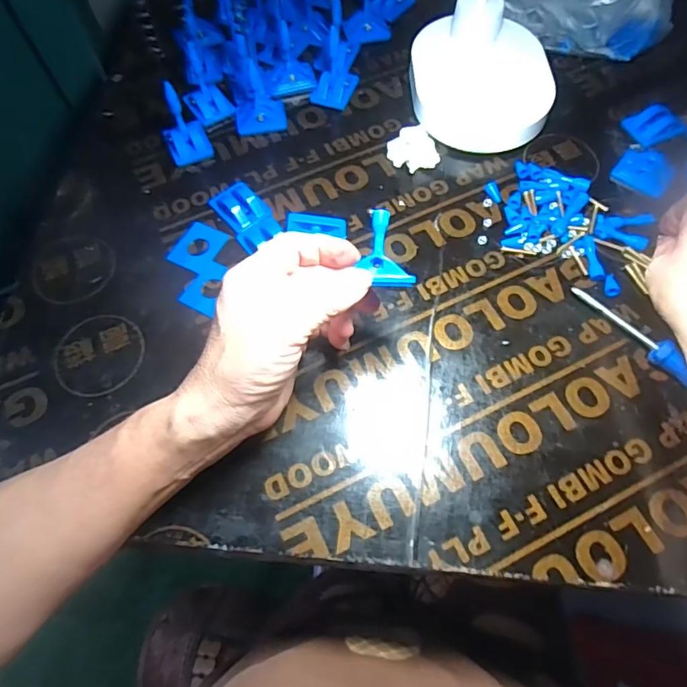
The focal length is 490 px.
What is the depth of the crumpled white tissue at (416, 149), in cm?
41.7
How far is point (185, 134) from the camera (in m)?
0.394
